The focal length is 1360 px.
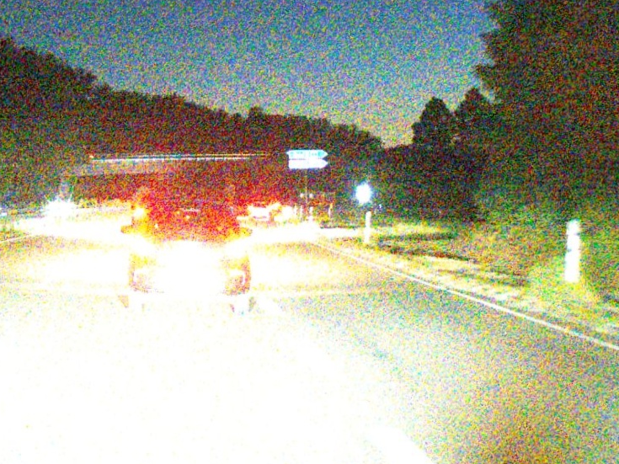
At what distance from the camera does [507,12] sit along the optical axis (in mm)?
31239

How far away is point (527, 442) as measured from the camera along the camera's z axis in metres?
8.95

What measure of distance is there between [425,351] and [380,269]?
16319mm

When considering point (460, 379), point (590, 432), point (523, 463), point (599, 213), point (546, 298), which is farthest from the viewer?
point (599, 213)

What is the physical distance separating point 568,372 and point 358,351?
235 cm

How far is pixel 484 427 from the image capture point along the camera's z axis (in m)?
9.52

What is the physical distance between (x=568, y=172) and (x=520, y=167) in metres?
1.01

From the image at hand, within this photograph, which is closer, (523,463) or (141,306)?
(523,463)

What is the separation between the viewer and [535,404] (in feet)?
34.9

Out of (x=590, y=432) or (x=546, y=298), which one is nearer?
(x=590, y=432)

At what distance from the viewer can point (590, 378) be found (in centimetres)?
1227

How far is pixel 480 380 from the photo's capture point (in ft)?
39.7

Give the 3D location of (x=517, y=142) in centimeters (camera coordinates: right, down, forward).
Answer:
(453, -187, 3042)

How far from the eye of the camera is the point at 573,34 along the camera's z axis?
100 ft

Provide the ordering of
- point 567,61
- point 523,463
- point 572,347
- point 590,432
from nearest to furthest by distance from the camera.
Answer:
point 523,463
point 590,432
point 572,347
point 567,61

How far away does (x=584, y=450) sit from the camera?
8733 millimetres

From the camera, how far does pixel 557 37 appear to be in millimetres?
28673

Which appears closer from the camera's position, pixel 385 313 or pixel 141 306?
pixel 141 306

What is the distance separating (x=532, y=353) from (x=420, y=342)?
138cm

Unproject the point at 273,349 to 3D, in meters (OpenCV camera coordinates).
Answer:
(-0.38, 1.15, 13.97)

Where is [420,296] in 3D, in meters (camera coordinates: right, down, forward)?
(1.76, 0.98, 22.07)

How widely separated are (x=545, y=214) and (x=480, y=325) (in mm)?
13678

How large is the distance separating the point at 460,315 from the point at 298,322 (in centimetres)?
256
